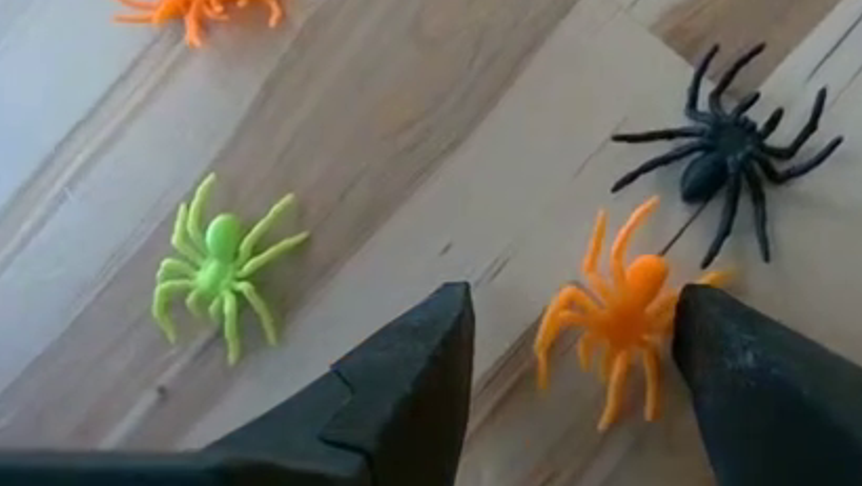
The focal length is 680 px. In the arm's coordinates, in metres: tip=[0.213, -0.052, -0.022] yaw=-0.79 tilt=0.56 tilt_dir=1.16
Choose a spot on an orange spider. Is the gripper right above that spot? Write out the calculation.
Orange spider: pixel (625, 310)
Where the gripper would land: (593, 320)
Error right in the image ≈ 0.005 m
Error up in the image ≈ 0.002 m
Image right, in the arm's axes = (cos(yaw), sin(yaw)) = (cos(-0.79), sin(-0.79)) = (0.704, -0.710)
Image up, in the arm's axes = (-sin(yaw), cos(yaw)) = (0.710, 0.704)
Move = error right · image right + error up · image up = 0.005 · (0.704, -0.710) + 0.002 · (0.710, 0.704) = (0.005, -0.002) m
New position = tip + move = (0.213, -0.052) + (0.005, -0.002) = (0.218, -0.054) m
Distance to move = √(0.005² + (-0.002)²) = 0.005 m
Lined up (within 0.02 m)? 0.005 < 0.02, so yes
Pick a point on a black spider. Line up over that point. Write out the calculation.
Black spider: pixel (739, 154)
Where the gripper would land: (593, 320)
Error right in the image ≈ 0.024 m
Error up in the image ≈ 0.026 m
Image right, in the arm's axes = (cos(yaw), sin(yaw)) = (cos(-0.79), sin(-0.79)) = (0.704, -0.710)
Image up, in the arm's axes = (-sin(yaw), cos(yaw)) = (0.710, 0.704)
Move = error right · image right + error up · image up = 0.024 · (0.704, -0.710) + 0.026 · (0.710, 0.704) = (0.035, 0.001) m
New position = tip + move = (0.213, -0.052) + (0.035, 0.001) = (0.248, -0.051) m
Distance to move = √(0.035² + 0.001²) = 0.035 m
Lined up before moving (within 0.02 m)? 0.035 ≥ 0.02, so no
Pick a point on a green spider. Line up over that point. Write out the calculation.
Green spider: pixel (211, 276)
Where the gripper would land: (593, 320)
Error right in the image ≈ -0.073 m
Error up in the image ≈ 0.009 m
Image right, in the arm's axes = (cos(yaw), sin(yaw)) = (cos(-0.79), sin(-0.79)) = (0.704, -0.710)
Image up, in the arm's axes = (-sin(yaw), cos(yaw)) = (0.710, 0.704)
Move = error right · image right + error up · image up = -0.073 · (0.704, -0.710) + 0.009 · (0.710, 0.704) = (-0.045, 0.058) m
New position = tip + move = (0.213, -0.052) + (-0.045, 0.058) = (0.168, 0.006) m
Distance to move = √((-0.045)² + 0.058²) = 0.073 m
Lined up before moving (within 0.02 m)? 0.073 ≥ 0.02, so no
